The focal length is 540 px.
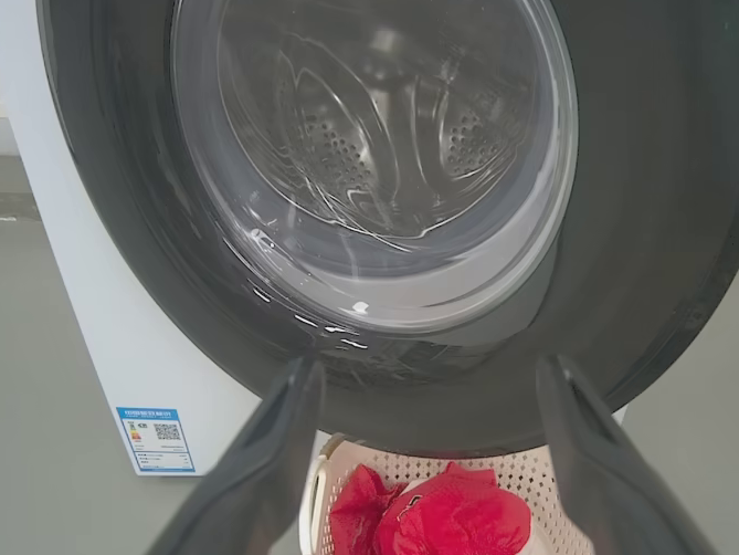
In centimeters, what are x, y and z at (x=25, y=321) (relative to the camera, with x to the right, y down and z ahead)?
(-55.9, 7.3, 92.9)

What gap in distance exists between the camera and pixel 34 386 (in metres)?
0.804

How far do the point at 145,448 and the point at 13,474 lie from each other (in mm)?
180

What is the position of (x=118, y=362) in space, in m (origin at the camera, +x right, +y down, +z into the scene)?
(-0.258, 0.088, 0.578)

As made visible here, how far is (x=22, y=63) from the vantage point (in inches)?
16.76

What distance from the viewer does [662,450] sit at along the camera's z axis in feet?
2.406

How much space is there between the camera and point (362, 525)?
0.570 metres

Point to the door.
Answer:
[407, 175]

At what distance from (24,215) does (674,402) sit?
52.97 inches

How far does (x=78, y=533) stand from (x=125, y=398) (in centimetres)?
16.8

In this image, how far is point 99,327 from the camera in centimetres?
55.6

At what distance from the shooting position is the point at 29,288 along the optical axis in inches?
39.74

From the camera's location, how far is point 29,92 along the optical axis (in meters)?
0.433

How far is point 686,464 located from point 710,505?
69 millimetres

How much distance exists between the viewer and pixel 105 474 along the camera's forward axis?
0.679 metres
